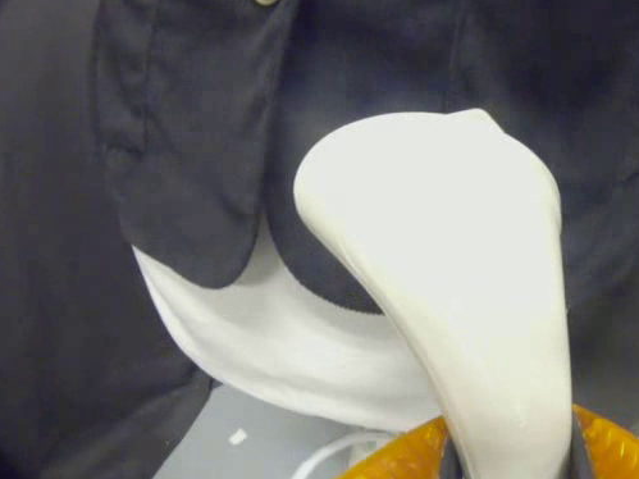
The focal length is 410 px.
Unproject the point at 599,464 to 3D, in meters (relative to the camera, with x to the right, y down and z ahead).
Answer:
(0.067, 0.073, 0.077)

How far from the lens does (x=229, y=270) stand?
244mm

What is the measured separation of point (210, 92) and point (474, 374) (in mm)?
189

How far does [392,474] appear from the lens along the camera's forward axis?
0.095m

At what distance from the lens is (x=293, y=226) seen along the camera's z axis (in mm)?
218

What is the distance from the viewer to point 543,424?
9.4cm

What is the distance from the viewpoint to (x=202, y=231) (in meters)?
0.240

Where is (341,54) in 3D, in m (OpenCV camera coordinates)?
(0.001, -0.093, 0.171)

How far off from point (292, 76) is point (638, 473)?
0.715 feet

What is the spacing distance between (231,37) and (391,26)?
81 mm

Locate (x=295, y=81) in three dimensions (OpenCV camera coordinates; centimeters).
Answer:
(-1.9, -8.3, 18.5)

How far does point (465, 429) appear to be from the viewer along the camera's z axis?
4.10 inches

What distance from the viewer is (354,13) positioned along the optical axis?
0.156m

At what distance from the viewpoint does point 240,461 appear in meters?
1.051

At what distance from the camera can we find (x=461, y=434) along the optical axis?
0.344ft
